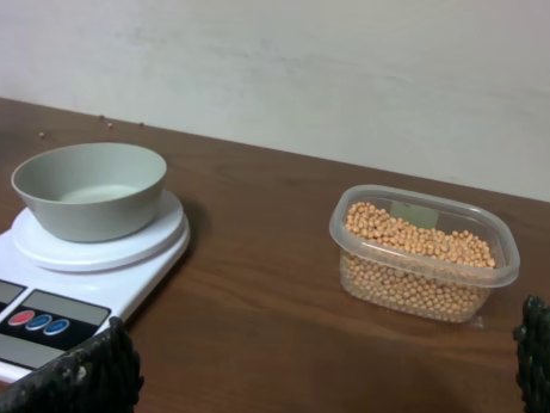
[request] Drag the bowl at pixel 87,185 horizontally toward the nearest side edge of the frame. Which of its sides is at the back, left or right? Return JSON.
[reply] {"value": "right"}
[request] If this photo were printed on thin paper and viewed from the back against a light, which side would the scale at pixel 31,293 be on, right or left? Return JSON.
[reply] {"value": "right"}
